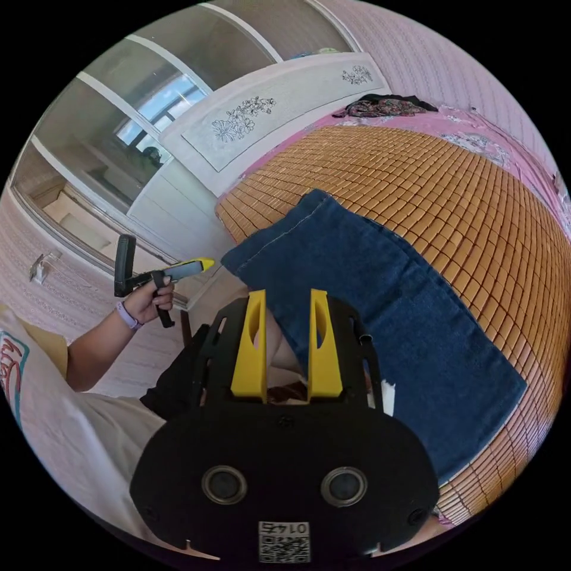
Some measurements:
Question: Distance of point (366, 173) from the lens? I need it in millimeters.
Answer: Roughly 392 mm.

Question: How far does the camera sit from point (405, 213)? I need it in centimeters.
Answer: Roughly 29.4 cm.

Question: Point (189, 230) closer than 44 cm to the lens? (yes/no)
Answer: No.

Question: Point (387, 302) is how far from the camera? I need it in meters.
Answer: Roughly 0.249 m.

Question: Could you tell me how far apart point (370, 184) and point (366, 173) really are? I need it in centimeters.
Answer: Roughly 5.8 cm.

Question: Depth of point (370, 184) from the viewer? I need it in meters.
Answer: Roughly 0.370 m.

